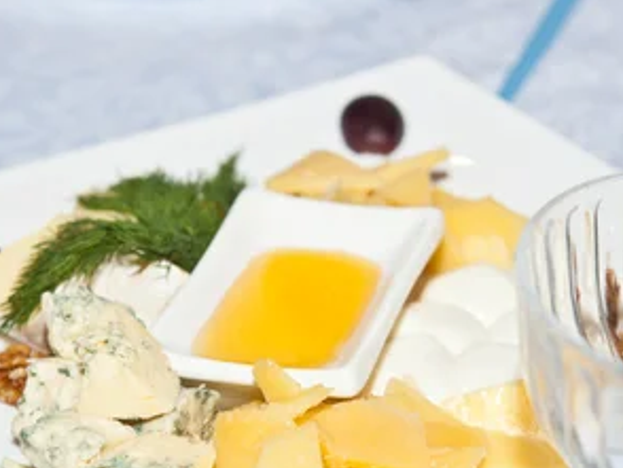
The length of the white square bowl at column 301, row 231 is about 4.3 inches.
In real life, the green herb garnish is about 3.7 inches long.
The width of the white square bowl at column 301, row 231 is 3.0 inches.
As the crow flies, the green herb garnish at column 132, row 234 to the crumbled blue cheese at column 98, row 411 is 4.6 inches.
